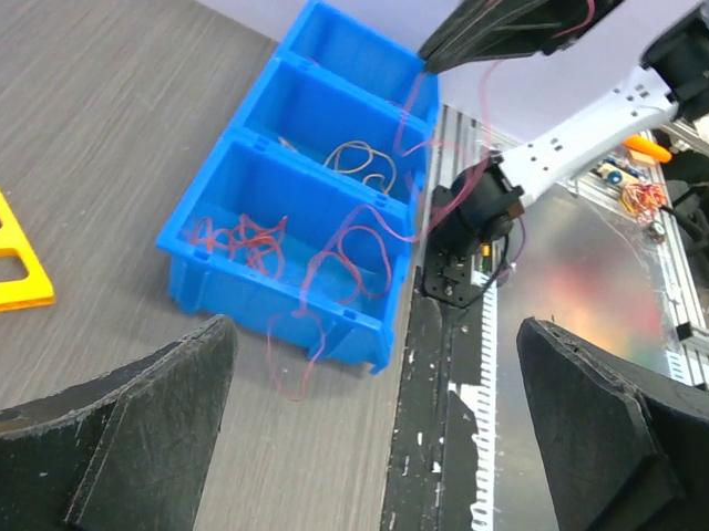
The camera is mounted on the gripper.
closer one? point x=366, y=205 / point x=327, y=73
Point x=366, y=205
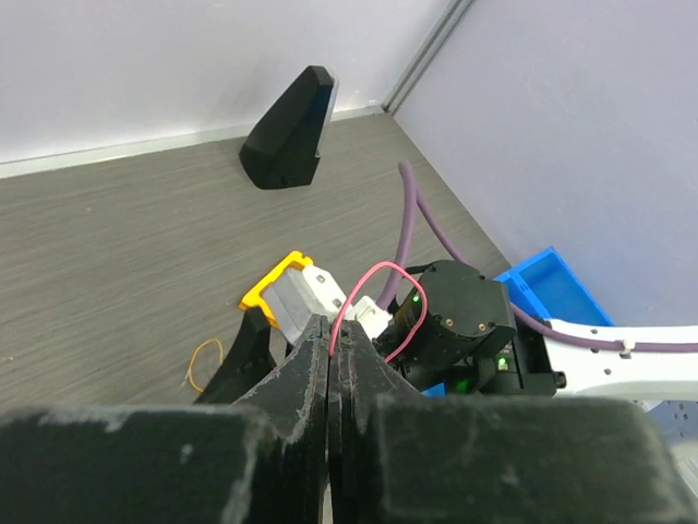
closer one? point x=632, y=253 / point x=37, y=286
Point x=37, y=286
